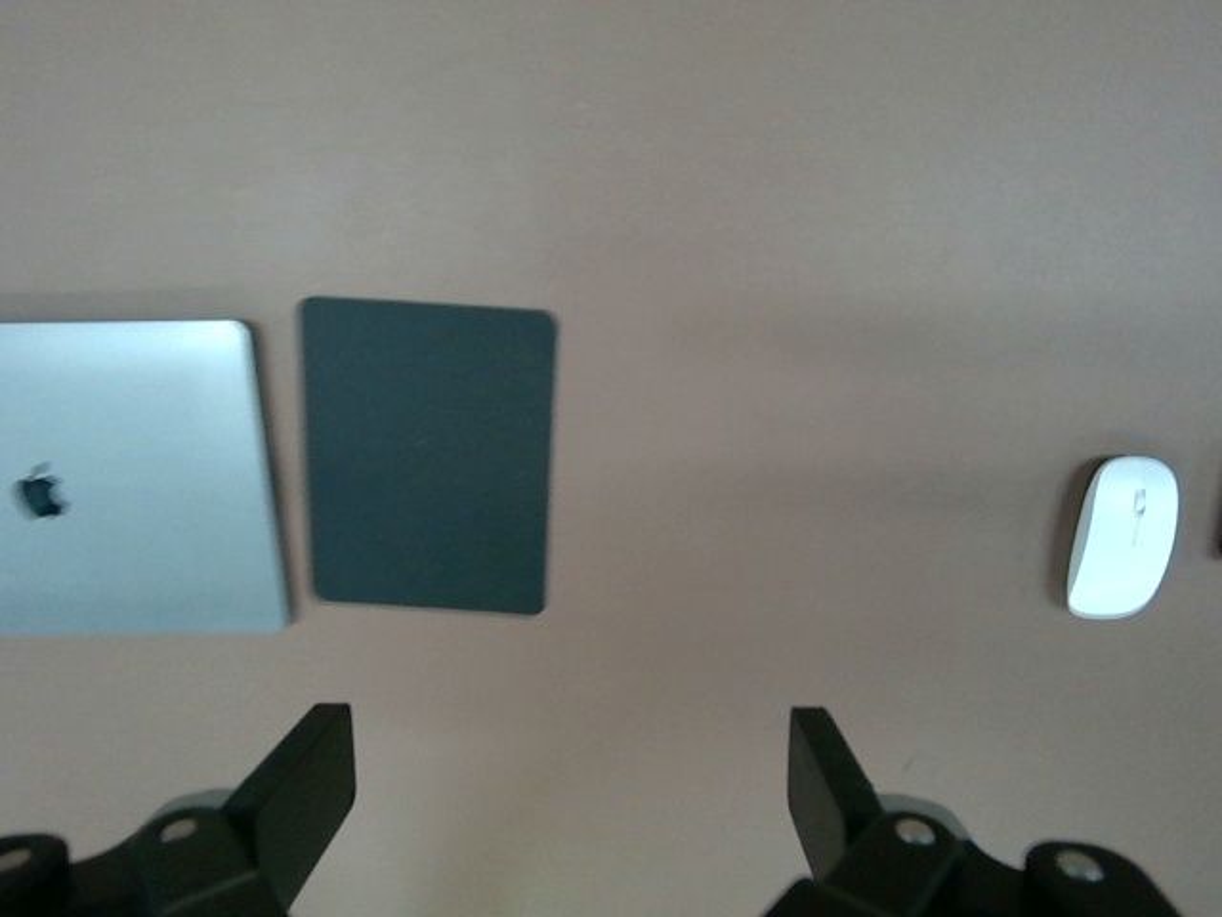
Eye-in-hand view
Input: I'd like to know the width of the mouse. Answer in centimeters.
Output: 6.2
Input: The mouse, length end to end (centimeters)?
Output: 11.3
